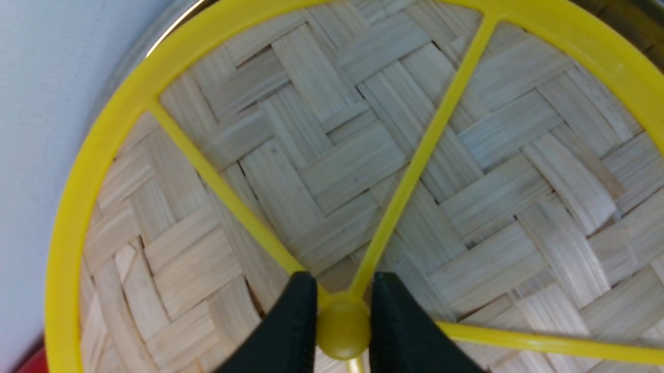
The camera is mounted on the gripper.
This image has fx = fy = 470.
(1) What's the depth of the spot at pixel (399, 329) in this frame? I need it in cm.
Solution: 8.8 cm.
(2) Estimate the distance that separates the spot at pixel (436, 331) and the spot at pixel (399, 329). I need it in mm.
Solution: Estimated: 7 mm.
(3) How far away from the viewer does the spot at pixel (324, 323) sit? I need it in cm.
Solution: The camera is 11.0 cm from the spot at pixel (324, 323).
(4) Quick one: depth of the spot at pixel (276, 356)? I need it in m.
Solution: It's about 0.079 m away.
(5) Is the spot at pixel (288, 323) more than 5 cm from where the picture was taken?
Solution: Yes
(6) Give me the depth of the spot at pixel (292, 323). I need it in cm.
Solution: 9.0 cm, roughly.
